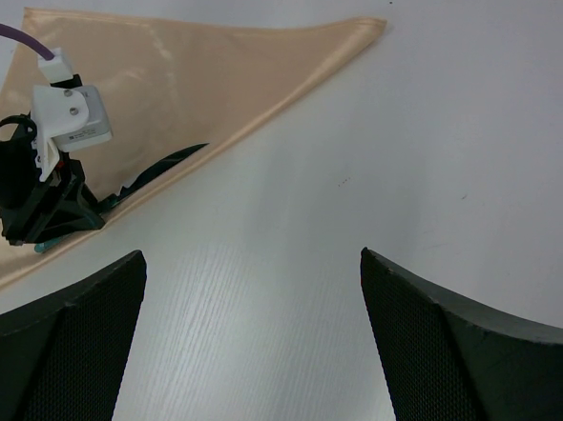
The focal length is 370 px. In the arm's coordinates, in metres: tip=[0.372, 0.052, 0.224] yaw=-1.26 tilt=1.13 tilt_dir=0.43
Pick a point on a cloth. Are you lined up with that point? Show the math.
Cloth: at (179, 85)
Where the gripper would land if lowered vertically: (306, 282)
Error right in the image ≈ -0.138 m
Error up in the image ≈ 0.227 m
Image right, in the arm's axes = (cos(yaw), sin(yaw)) = (cos(-1.26), sin(-1.26)) = (0.306, -0.952)
Image up, in the arm's axes = (-sin(yaw), cos(yaw)) = (0.952, 0.306)
Move = error right × image right + error up × image up = -0.138 × (0.306, -0.952) + 0.227 × (0.952, 0.306) = (0.174, 0.201) m
Target = tip + move = (0.372, 0.052) + (0.174, 0.201) = (0.546, 0.253) m
Distance to move = √(0.174² + 0.201²) = 0.266 m
Lined up (within 0.02 m)? 0.266 ≥ 0.02, so no
